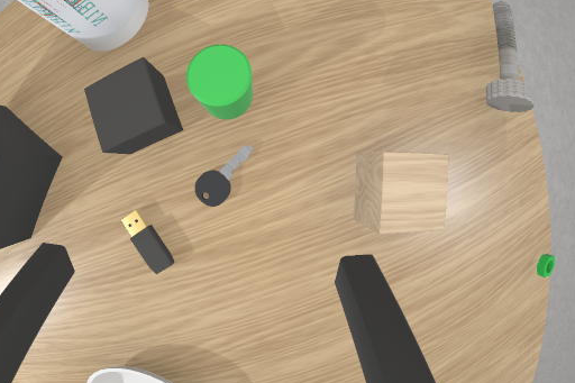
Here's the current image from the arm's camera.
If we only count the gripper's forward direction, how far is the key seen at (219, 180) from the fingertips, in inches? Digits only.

3

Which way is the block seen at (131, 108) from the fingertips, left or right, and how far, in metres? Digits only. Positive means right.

-0.04

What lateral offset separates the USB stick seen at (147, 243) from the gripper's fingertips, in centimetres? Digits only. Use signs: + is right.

-4

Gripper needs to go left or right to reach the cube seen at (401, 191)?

right

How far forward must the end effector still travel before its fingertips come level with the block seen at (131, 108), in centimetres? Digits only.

6

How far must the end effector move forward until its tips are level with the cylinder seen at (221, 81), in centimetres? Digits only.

6

